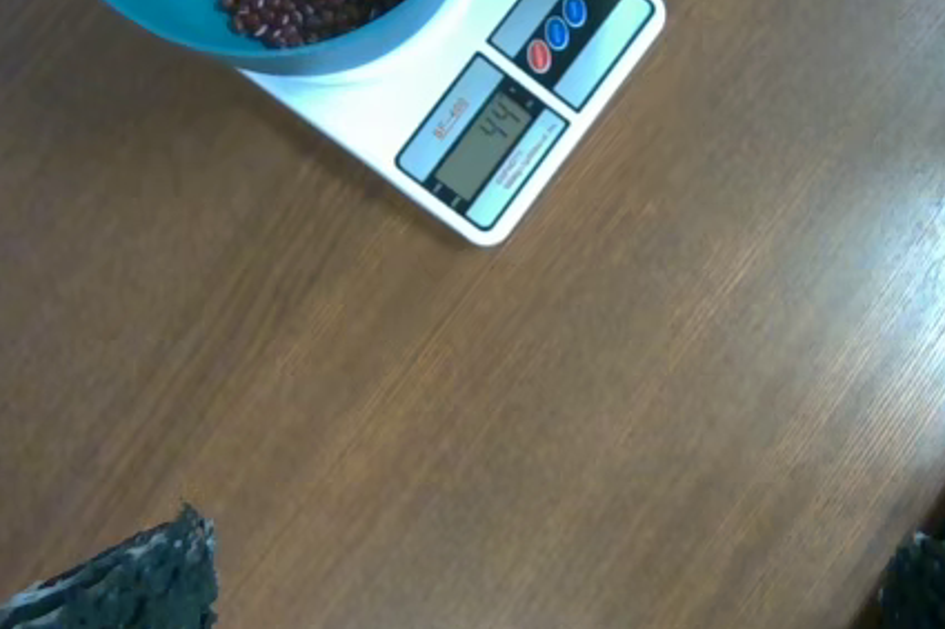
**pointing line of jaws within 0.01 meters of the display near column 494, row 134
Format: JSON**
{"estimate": false}

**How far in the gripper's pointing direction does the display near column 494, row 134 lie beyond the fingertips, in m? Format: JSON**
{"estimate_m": 0.276}

